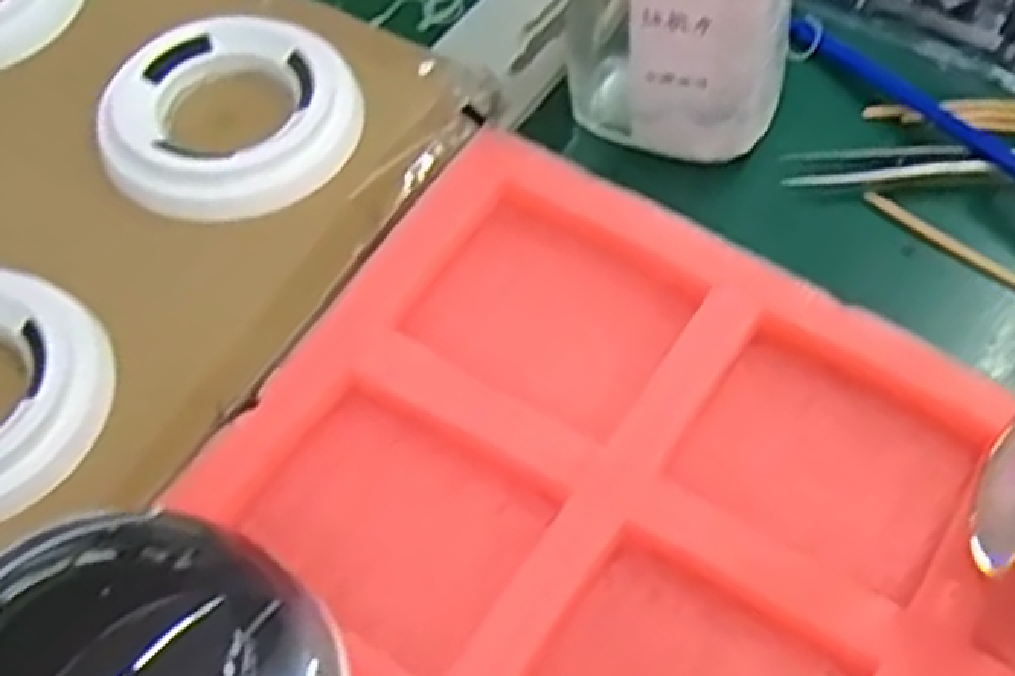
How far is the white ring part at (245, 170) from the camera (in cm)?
33.0
